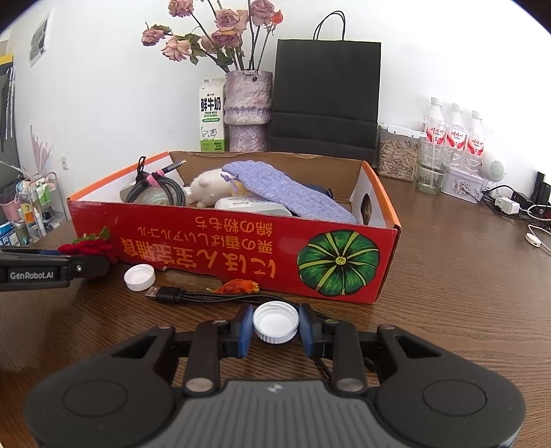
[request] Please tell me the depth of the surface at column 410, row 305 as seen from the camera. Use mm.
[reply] 198 millimetres.
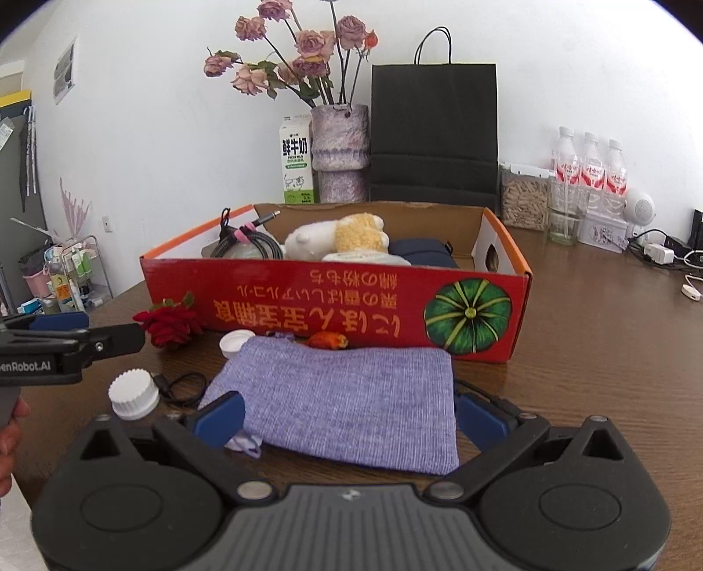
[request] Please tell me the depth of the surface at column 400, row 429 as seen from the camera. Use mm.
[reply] 167 millimetres.
